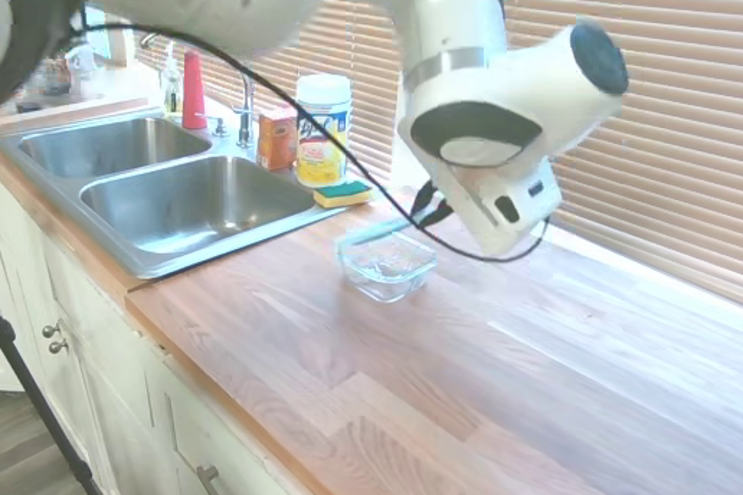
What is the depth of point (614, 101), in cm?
45.6
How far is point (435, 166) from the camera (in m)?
0.659
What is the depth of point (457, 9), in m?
0.474
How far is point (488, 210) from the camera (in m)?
0.625
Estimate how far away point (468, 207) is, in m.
0.646
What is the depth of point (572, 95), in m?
0.448
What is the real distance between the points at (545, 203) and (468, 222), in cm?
9.6
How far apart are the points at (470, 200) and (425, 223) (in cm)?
10.6
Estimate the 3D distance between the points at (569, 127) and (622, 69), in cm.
5.6
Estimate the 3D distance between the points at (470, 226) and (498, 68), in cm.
23.7
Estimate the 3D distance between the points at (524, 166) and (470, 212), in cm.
11.3
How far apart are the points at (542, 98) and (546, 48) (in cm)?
3.9
